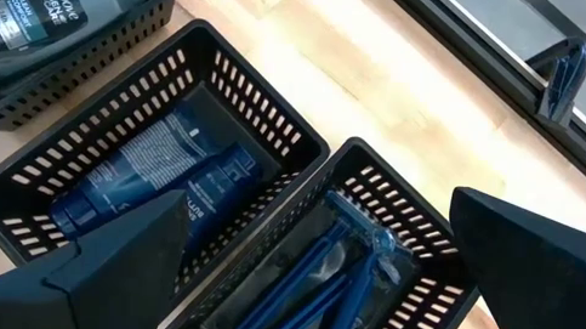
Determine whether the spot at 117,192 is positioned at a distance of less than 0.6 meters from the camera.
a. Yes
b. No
a. Yes
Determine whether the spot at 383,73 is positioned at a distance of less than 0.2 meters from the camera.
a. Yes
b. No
b. No
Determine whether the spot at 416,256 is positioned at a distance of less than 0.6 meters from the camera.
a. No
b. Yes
b. Yes
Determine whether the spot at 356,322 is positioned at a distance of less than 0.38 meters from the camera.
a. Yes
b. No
a. Yes
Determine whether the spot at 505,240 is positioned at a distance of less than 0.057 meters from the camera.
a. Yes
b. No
b. No
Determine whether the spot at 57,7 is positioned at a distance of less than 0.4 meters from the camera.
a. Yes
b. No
a. Yes
